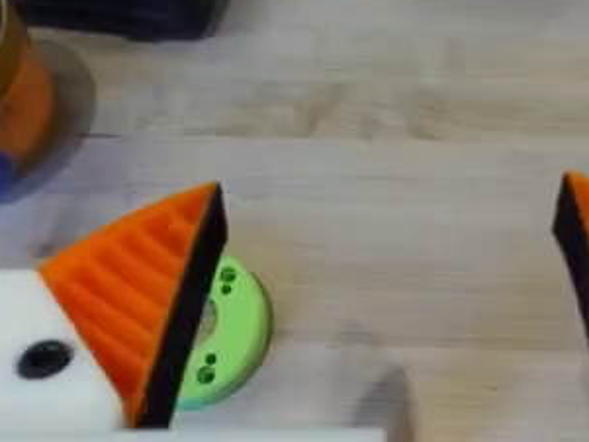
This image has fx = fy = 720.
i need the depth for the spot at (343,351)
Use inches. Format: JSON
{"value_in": 16.4}
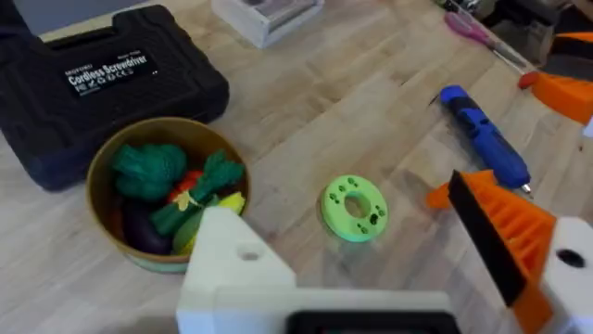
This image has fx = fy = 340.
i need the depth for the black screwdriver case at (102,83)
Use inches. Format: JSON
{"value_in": 14.4}
